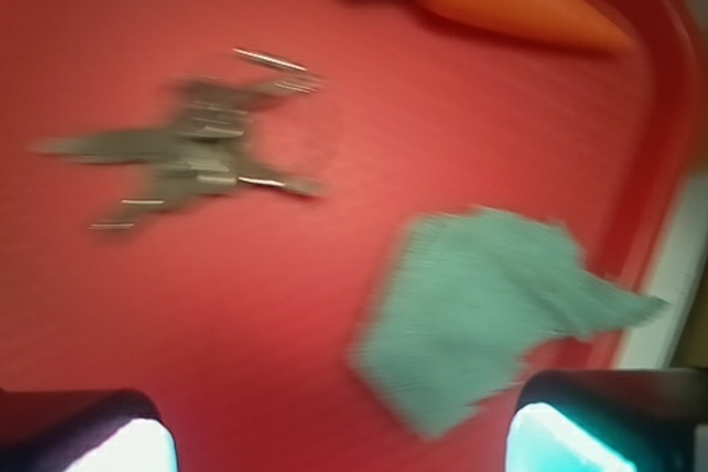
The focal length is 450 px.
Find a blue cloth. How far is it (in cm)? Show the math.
Pixel: (481, 310)
Edges: (356, 368), (578, 246)
Span in pixels = √((578 − 356)² + (368 − 246)²) = 253 px
True span ≈ 11.6 cm
Distance = focal length × true span ÷ span in pixels = 450 × 11.6 ÷ 253 = 20.6 cm
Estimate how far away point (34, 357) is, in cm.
17.7
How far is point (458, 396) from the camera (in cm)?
19.6
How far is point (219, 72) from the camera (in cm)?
18.0
